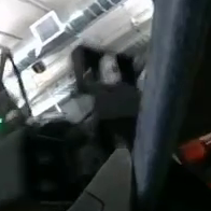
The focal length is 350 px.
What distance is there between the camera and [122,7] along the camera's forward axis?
4.042 meters

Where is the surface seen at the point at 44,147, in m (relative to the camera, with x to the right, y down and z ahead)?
(-0.039, 0.027, 0.224)

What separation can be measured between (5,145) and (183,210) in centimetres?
16.7

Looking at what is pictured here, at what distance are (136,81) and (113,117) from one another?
0.230ft

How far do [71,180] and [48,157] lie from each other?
2.3cm

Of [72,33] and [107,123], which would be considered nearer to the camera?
[107,123]

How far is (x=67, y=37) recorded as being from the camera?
410.8 centimetres

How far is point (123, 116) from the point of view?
0.218m

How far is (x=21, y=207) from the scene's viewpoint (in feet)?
0.683

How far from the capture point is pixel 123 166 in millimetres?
90

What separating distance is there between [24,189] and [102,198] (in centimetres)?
13.9

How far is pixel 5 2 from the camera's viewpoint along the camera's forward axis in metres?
3.440

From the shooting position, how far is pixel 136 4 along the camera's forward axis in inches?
160.23

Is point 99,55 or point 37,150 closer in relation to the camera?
point 37,150

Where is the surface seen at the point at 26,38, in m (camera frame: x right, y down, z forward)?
(-0.940, -0.797, 4.102)

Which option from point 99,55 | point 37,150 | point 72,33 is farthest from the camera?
point 72,33

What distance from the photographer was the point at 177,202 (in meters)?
0.071
